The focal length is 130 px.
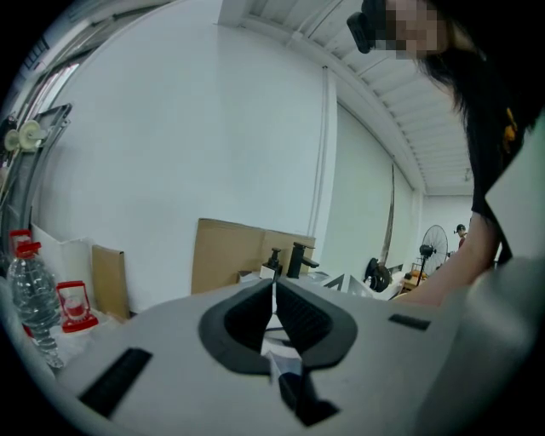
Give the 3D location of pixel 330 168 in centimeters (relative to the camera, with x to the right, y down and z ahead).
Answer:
(37.3, -31.2, 76.3)

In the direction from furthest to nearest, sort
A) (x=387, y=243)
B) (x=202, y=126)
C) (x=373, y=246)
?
1. (x=387, y=243)
2. (x=373, y=246)
3. (x=202, y=126)

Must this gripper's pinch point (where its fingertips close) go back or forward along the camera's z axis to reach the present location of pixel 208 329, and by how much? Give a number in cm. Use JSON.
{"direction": "back", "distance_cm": 7.0}

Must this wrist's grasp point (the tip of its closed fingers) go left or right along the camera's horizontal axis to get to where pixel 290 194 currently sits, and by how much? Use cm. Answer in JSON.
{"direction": "right", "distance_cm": 8.6}

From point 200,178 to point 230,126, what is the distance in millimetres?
299

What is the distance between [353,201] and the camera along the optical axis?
118.9 centimetres

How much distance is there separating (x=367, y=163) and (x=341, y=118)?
2.042 ft

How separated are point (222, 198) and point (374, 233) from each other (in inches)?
72.23

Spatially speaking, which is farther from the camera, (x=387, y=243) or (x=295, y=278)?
(x=387, y=243)

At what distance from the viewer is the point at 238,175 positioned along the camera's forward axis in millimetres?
565

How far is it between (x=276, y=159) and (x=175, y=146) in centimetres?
48.8

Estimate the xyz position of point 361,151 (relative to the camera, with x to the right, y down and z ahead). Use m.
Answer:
(1.049, -0.777, 1.255)

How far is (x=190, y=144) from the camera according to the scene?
1.549 feet

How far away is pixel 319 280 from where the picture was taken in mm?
580

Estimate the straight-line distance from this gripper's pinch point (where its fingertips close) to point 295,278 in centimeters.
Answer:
51.6

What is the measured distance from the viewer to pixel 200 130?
0.484 m

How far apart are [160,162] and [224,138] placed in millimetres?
309

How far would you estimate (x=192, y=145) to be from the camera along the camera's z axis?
0.476 meters

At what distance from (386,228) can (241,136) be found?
2268 millimetres

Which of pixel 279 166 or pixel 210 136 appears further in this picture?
pixel 279 166

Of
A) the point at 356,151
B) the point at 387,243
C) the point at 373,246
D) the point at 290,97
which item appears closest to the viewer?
the point at 290,97

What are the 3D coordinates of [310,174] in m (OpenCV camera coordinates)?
(0.221, -0.247, 0.731)

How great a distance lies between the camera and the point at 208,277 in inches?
19.62

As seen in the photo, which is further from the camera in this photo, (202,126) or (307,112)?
(307,112)

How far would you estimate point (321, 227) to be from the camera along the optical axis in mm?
739

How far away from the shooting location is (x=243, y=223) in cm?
57.9

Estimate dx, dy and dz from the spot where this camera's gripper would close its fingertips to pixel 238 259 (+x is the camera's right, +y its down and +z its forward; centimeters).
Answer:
(-16.6, 14.1, 43.8)
